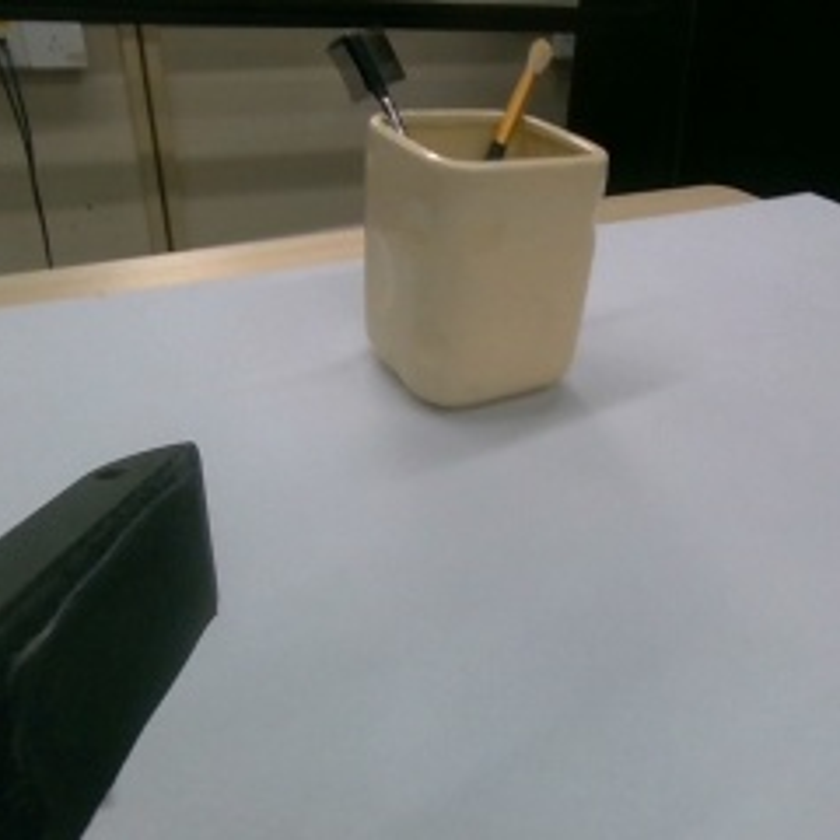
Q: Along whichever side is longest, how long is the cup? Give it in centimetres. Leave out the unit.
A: 14
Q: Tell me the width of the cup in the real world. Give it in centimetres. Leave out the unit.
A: 10
